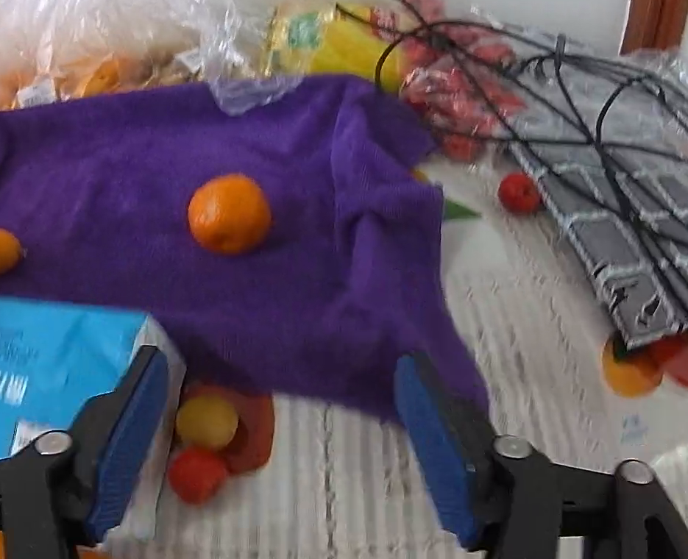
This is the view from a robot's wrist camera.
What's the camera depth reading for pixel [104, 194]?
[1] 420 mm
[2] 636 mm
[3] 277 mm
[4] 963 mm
3

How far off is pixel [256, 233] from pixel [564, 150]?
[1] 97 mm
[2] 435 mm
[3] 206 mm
3

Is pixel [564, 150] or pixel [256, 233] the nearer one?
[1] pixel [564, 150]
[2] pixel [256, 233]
2

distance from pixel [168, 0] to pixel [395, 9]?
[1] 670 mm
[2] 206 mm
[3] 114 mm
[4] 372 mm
2

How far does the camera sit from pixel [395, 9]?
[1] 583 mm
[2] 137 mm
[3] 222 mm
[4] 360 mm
4

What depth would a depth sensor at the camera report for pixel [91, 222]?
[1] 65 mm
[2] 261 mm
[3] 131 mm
2

